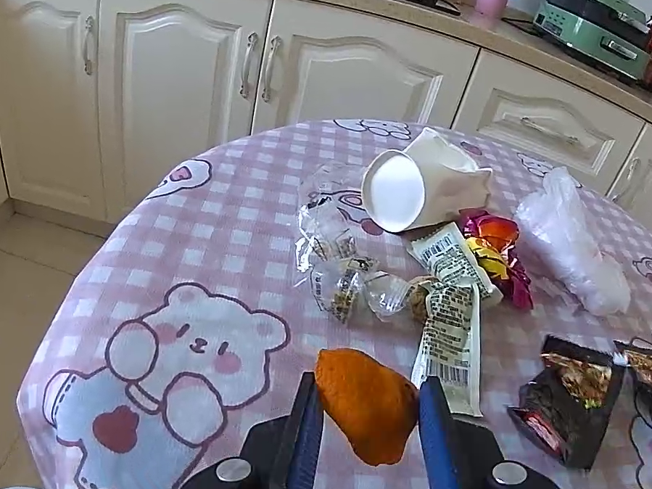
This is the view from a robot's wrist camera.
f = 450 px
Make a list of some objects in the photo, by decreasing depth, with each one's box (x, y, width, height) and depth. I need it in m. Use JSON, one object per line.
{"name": "white plastic bag", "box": [515, 168, 115, 148], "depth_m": 0.284}
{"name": "white paper cup", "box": [362, 128, 130, 105], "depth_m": 0.275}
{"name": "white barcode wrapper", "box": [408, 223, 94, 83], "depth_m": 0.273}
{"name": "clear plastic wrapper", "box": [295, 163, 73, 111], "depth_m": 0.265}
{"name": "white barcode wrapper", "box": [410, 282, 72, 134], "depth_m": 0.226}
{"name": "clear plastic wrapper", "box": [363, 271, 74, 53], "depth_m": 0.223}
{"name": "clear plastic wrapper", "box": [308, 258, 66, 66], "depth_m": 0.223}
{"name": "black snack wrapper", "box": [508, 336, 116, 133], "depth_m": 0.208}

